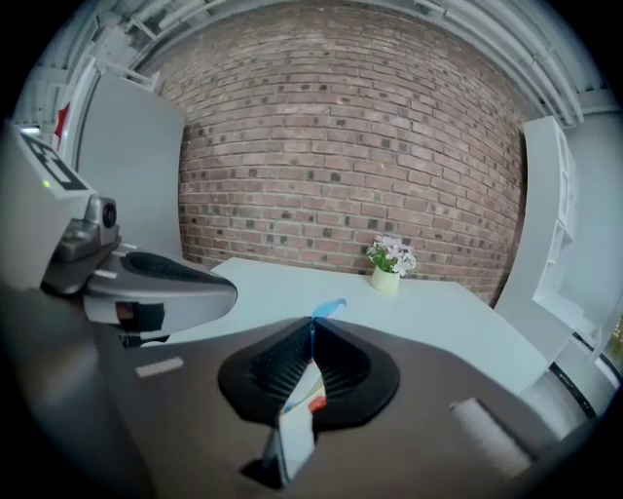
**Which is the more faraway one, the point at (233,125) or the point at (292,363)?**
the point at (233,125)

**The point at (200,262) is how far from the camera?**
0.730 m

**How far back from the lens is the point at (378,233)?**
0.603 m

